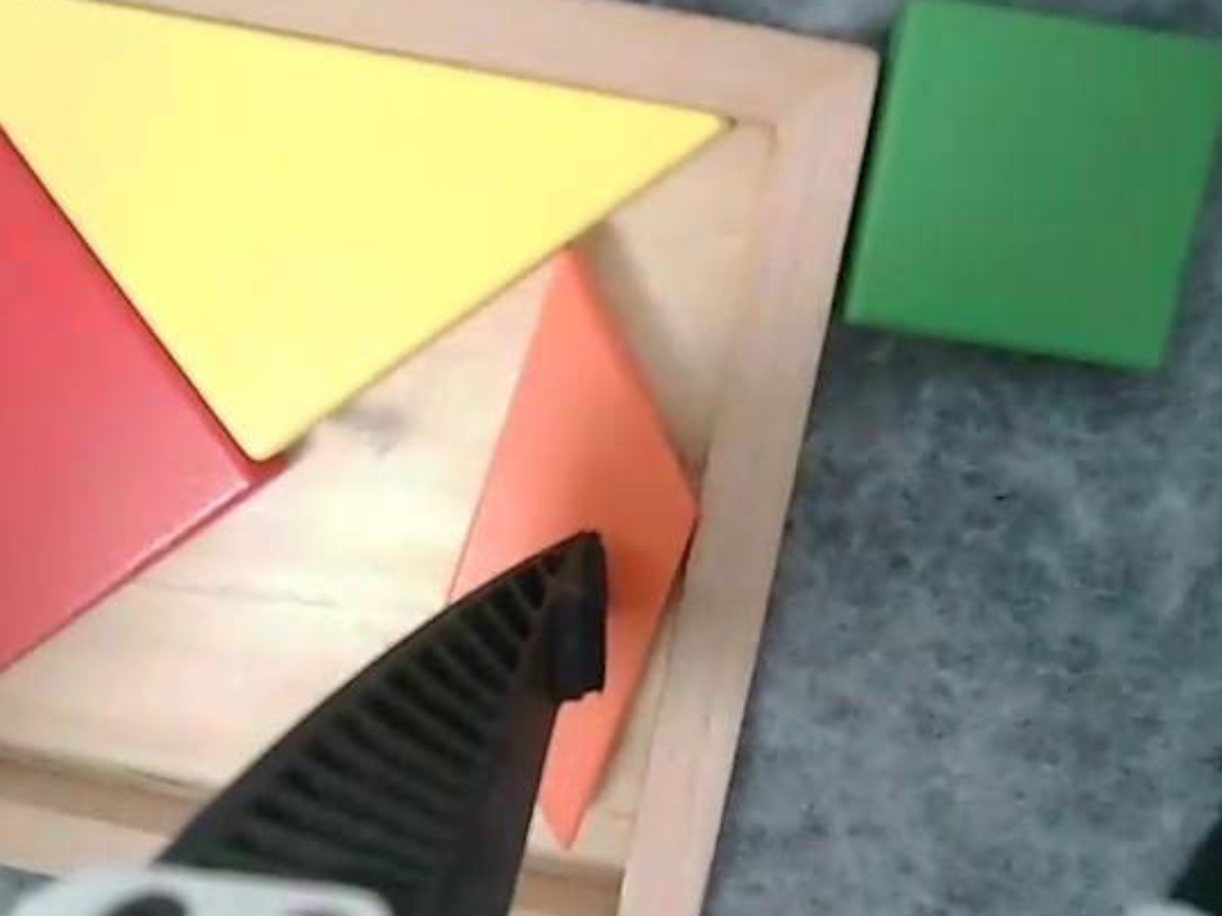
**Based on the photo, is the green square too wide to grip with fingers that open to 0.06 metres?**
no

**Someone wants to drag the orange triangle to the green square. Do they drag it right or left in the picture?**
right

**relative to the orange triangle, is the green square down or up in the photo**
up

